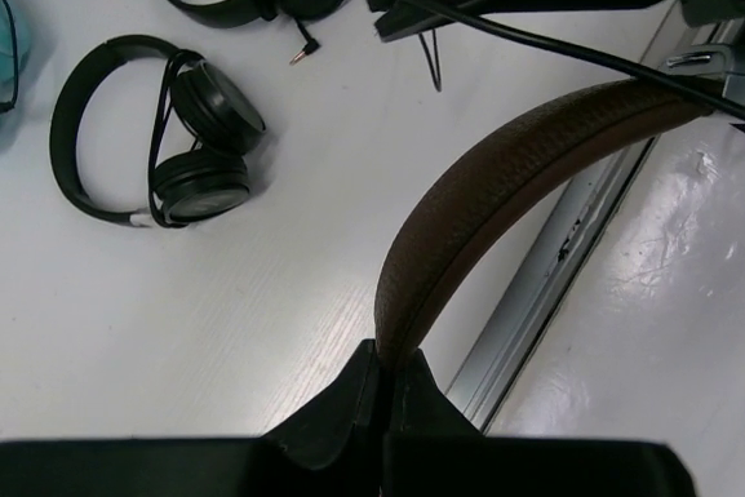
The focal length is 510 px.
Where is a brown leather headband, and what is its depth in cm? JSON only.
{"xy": [566, 134], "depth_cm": 11.2}
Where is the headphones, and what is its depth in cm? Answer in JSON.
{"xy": [199, 183], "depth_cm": 35.0}
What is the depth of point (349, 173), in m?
0.41
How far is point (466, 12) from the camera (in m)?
0.12
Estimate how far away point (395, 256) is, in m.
0.13
